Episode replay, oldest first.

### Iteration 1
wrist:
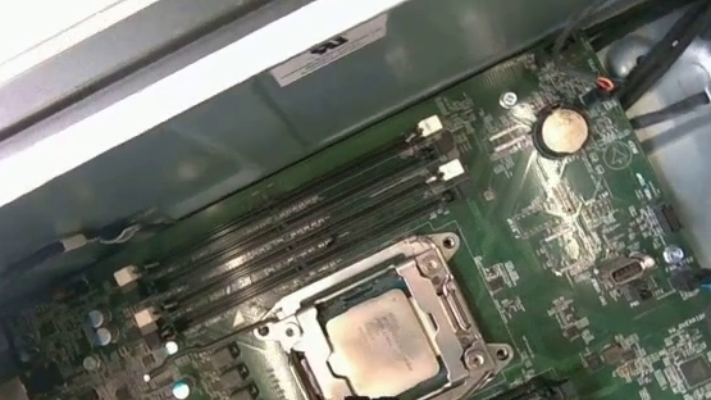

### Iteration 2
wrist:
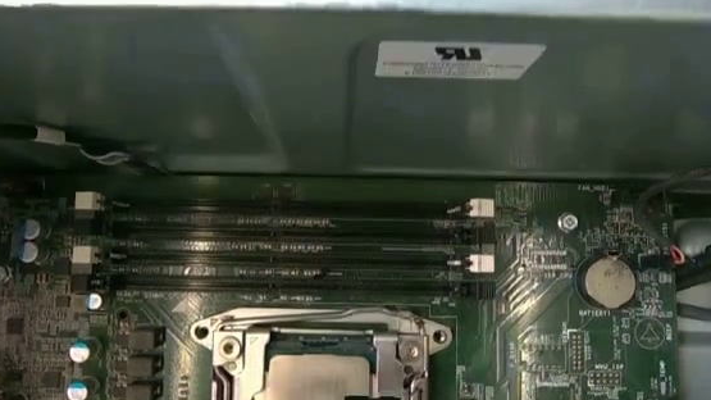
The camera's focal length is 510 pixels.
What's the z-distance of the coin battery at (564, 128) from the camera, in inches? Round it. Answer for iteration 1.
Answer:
9 inches
